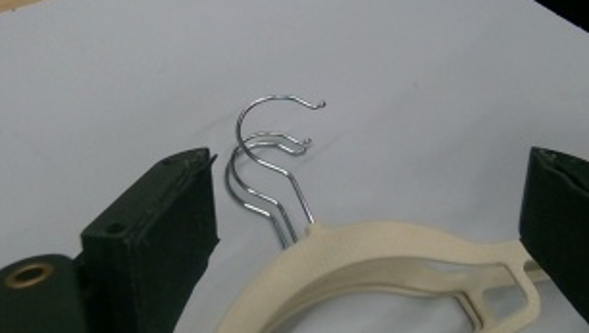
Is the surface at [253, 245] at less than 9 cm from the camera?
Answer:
No
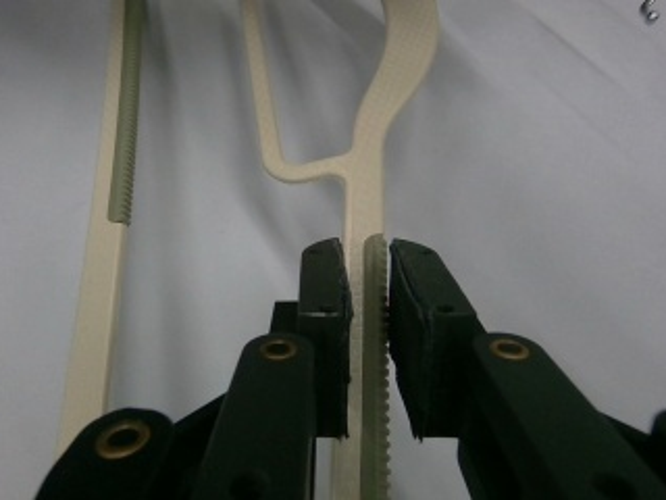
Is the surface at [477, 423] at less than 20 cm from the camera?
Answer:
Yes
